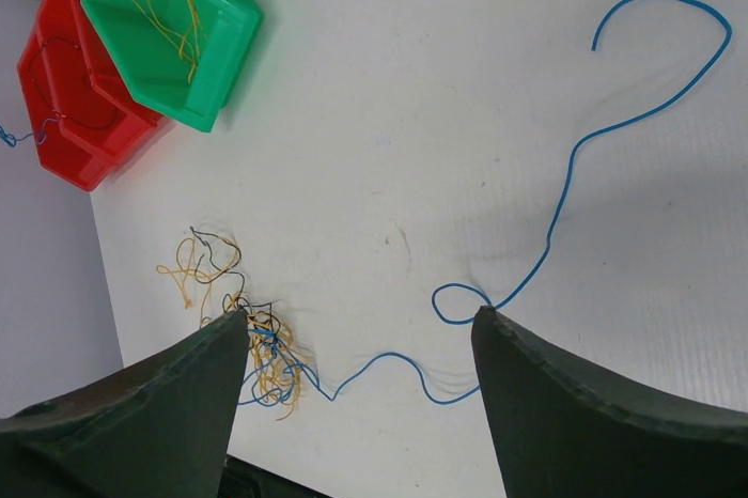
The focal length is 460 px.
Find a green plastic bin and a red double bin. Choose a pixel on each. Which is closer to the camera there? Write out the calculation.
Green plastic bin: pixel (154, 69), depth ≈ 42.3 cm
Red double bin: pixel (75, 91), depth ≈ 53.9 cm
Comparison: 42.3 < 53.9
Closer to the camera: green plastic bin
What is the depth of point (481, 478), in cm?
31.6
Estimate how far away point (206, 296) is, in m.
0.528
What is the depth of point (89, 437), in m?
0.063
